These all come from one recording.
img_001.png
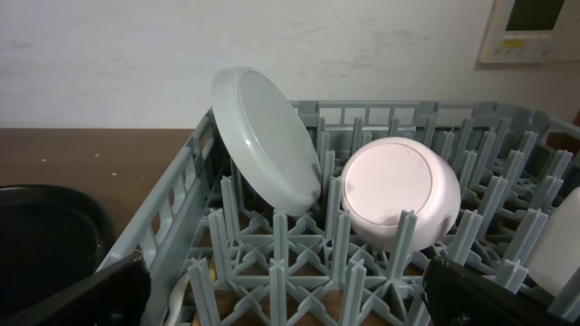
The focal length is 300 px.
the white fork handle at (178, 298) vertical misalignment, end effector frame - 14.2 cm down
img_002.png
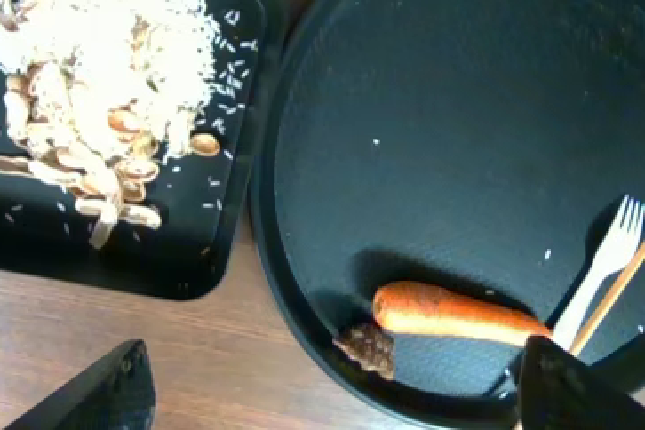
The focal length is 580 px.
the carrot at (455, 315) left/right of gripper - right
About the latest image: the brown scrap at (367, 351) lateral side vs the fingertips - right
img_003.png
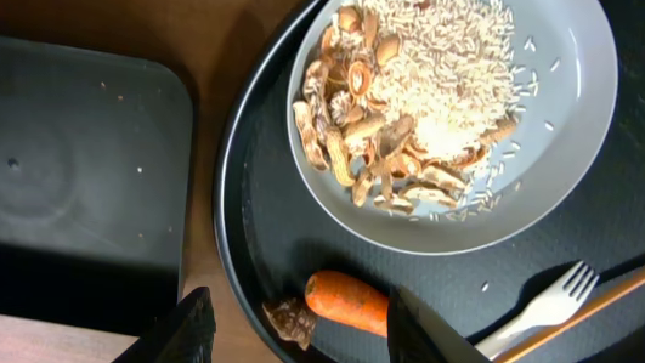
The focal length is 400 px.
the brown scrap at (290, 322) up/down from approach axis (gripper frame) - 15.2 cm down
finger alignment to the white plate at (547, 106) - 14.9 cm to the right and 0.0 cm up
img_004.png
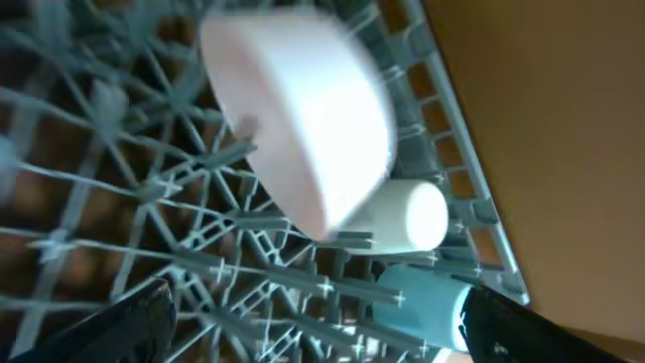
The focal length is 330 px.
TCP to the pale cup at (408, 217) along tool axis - 14.6 cm
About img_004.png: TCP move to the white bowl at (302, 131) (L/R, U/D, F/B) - 0.7 cm to the left, 3.5 cm up and 5.5 cm forward
